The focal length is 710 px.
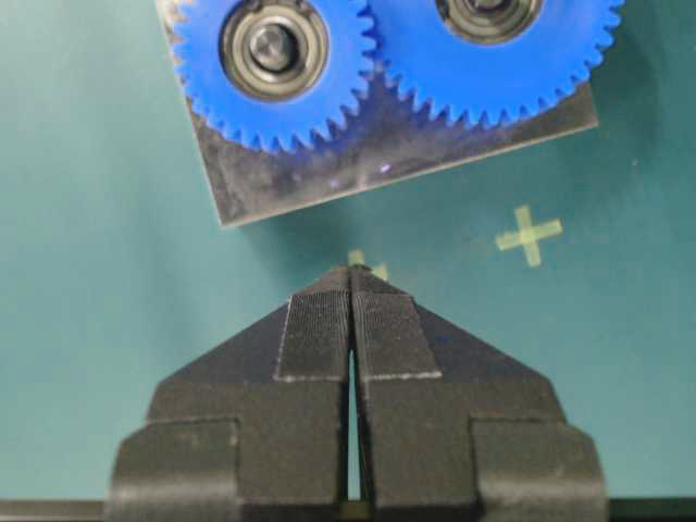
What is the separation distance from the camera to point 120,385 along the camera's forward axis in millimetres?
305

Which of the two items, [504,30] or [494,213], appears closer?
[504,30]

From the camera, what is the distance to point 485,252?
28.6cm

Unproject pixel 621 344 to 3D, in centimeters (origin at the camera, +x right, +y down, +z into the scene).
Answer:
(11.2, 2.9, 28.6)

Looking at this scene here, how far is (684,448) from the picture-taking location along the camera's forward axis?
28.9 centimetres

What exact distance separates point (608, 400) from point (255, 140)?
0.178 m

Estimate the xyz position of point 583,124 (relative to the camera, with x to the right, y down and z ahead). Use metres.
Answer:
(0.088, -0.054, 0.259)

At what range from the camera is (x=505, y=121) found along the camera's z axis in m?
0.228

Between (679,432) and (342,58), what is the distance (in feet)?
0.667

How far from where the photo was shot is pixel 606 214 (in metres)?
0.281

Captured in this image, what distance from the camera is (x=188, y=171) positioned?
29.1 cm

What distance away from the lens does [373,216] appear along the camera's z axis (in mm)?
288

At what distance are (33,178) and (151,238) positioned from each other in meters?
0.056

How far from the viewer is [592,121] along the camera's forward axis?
25.8 centimetres

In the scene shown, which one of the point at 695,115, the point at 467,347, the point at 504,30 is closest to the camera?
the point at 467,347

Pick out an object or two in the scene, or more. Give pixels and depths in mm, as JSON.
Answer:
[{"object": "plate", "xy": [270, 183], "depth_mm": 271}]

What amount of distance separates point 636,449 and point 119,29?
0.890ft
